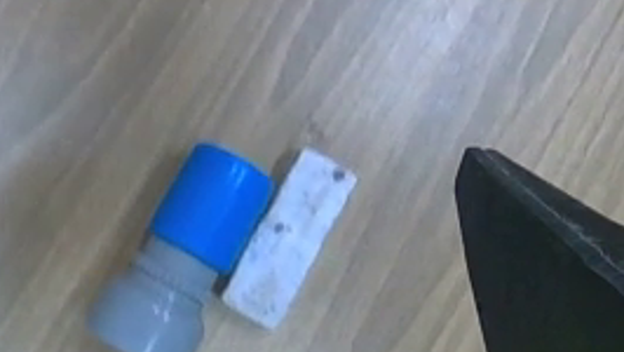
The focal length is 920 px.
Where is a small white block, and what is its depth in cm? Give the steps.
Pixel: (289, 233)
Edges: (246, 318), (330, 161)
Span in pixels = √((330 − 246)² + (318 − 161)²) = 178 px
Real span ≈ 5.4 cm
Depth = focal length × real span / span in pixels = 920 × 5.4 / 178 = 27.9 cm
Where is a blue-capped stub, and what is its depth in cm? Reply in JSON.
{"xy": [186, 259], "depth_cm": 26.1}
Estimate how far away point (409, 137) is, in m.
0.306
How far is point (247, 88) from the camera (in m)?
0.297
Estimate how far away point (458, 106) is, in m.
0.310
